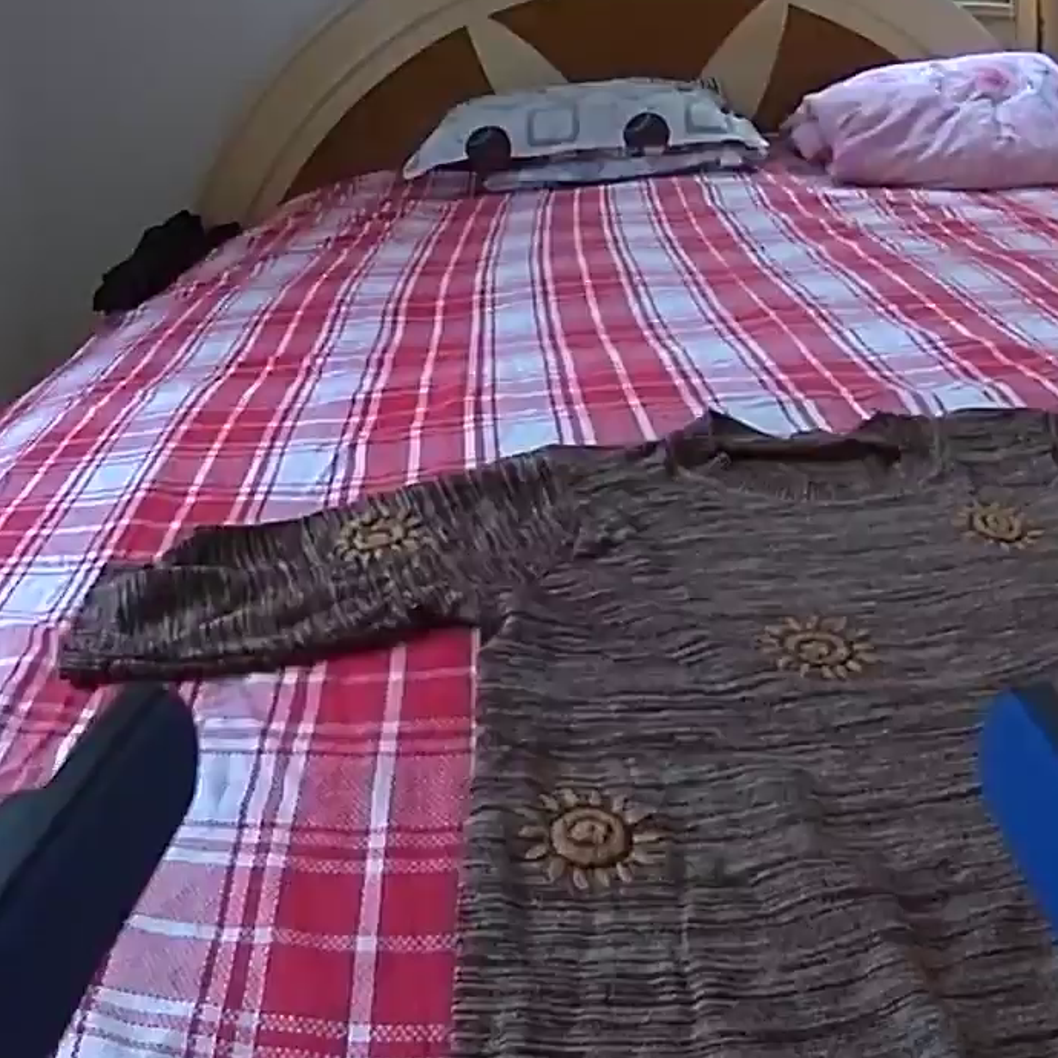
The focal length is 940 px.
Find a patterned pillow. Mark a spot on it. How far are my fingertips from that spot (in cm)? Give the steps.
Where the fingertips would meet: at (581, 667), depth ≈ 13.1 cm
Patterned pillow: at (623, 128), depth ≈ 160.6 cm
Forward = object depth - fingertip depth = 160.6 - 13.1 = 147.5 cm
Right of the fingertips ≈ 7.1 cm
Down from the fingertips ≈ -55.7 cm
Straight-line distance = √(forward² + right² + down²) = √(147.5² + 7.1² + (-55.7)²) = 157.8 cm
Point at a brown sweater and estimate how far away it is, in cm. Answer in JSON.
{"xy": [776, 1014], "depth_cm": 25.6}
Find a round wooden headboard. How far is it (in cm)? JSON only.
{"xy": [767, 3], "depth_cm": 181.4}
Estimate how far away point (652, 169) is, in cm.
160.6
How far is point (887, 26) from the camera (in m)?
1.821
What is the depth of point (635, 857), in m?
0.327
